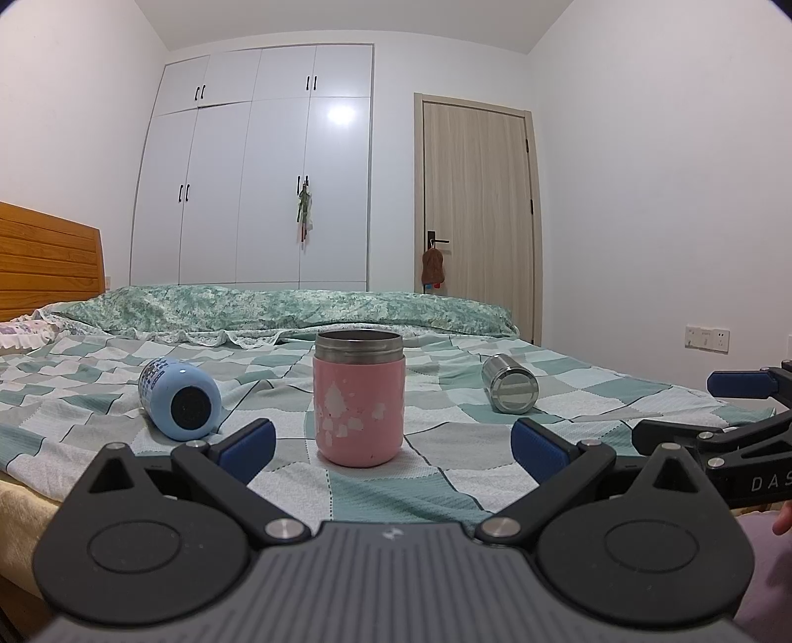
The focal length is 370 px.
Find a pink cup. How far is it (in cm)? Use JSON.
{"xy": [358, 401], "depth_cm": 29.3}
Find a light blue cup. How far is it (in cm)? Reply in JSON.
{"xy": [179, 398], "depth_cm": 32.0}
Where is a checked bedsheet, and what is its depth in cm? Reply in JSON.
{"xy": [396, 490], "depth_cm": 24.2}
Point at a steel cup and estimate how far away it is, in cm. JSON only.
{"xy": [510, 384], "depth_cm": 44.8}
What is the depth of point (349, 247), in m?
2.33
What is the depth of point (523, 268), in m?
2.49
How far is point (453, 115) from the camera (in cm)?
235.2
